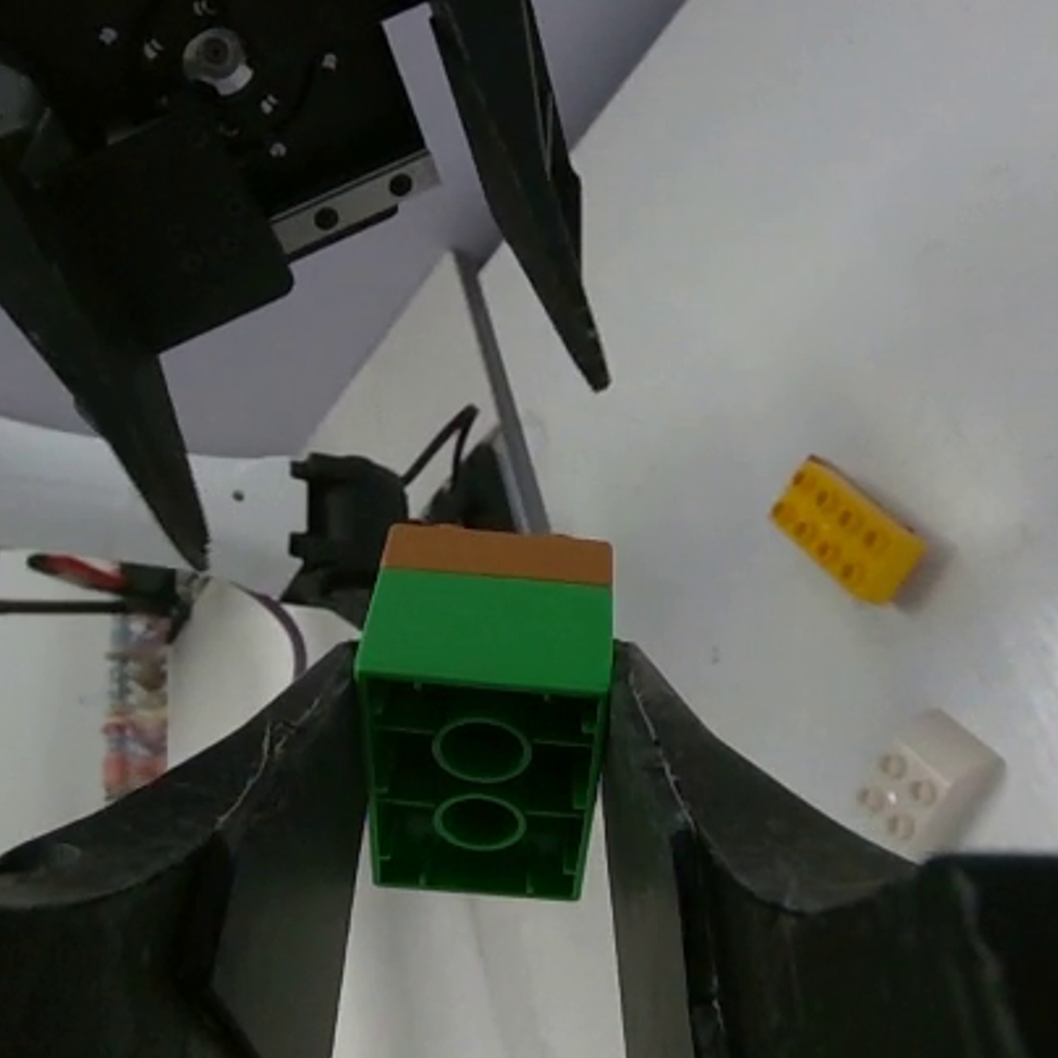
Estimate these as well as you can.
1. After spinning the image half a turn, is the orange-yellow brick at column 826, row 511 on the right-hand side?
no
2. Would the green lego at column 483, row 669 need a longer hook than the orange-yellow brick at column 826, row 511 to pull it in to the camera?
no
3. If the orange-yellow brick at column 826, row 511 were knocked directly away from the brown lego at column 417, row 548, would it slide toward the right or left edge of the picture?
right
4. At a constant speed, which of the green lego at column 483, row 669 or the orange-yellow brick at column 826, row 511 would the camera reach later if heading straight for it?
the orange-yellow brick
